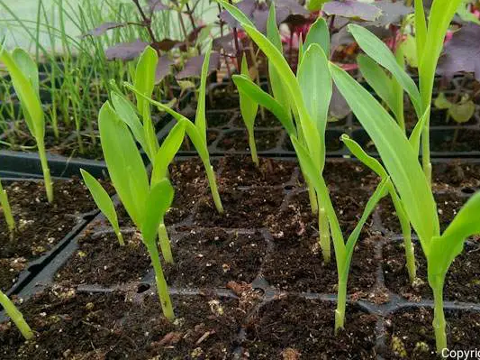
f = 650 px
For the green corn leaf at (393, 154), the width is 0.4 inches.
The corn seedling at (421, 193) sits 8.5 inches from the camera.
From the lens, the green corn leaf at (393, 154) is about 8.5 inches away.
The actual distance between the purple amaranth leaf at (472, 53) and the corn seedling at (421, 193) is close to 6.5 inches.
